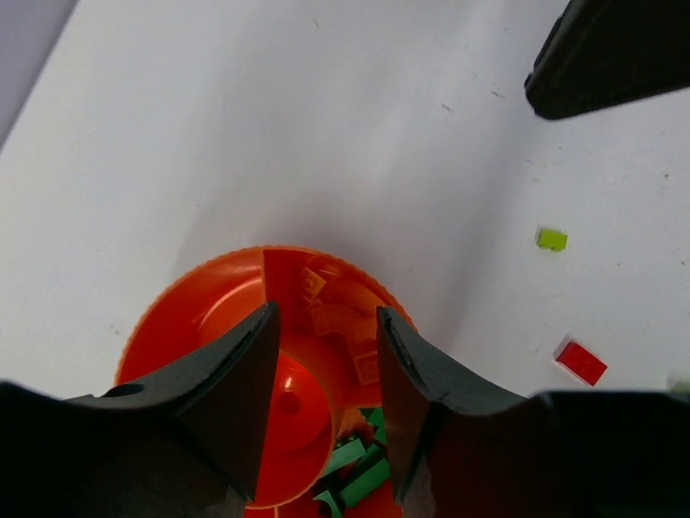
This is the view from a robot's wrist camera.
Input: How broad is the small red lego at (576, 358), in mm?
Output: Approximately 17 millimeters.
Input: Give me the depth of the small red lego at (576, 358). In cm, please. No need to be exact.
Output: Approximately 26 centimeters.
